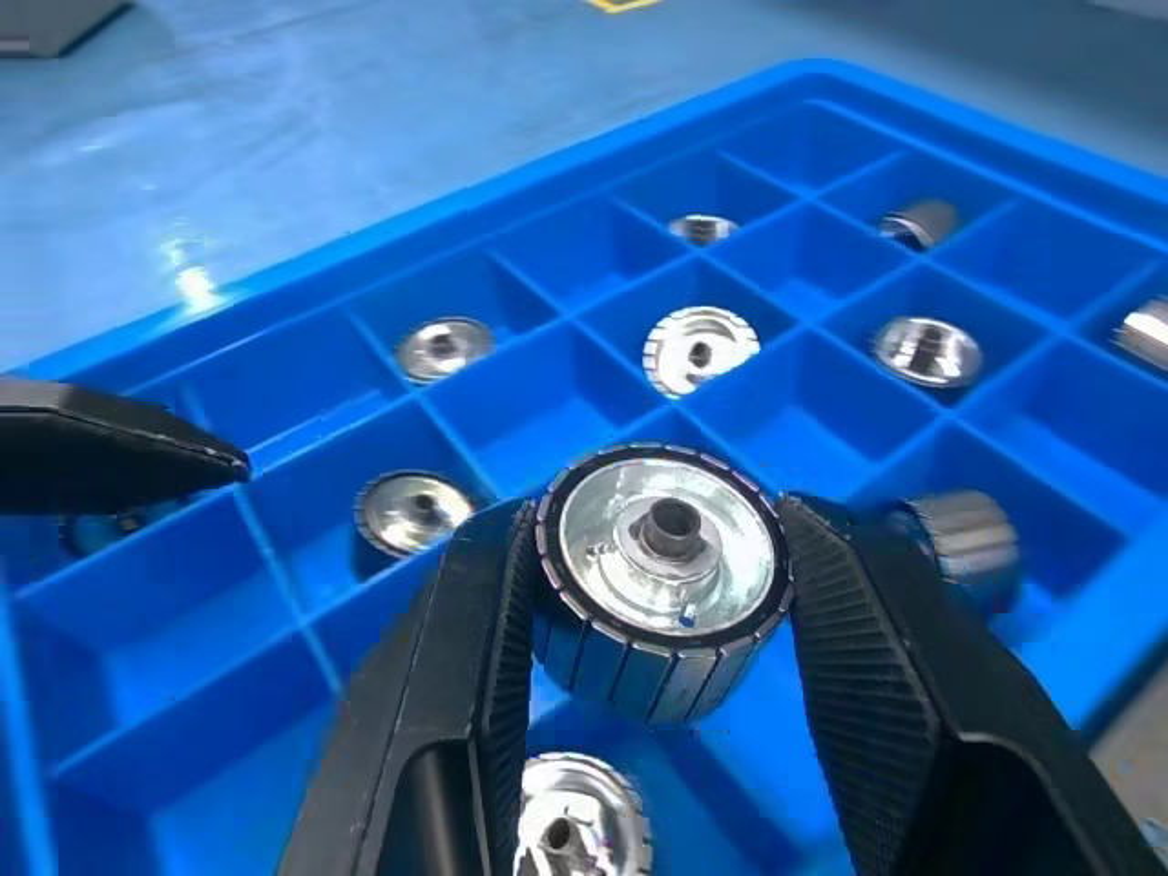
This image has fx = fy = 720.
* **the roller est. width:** 3 cm
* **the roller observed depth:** 9 cm
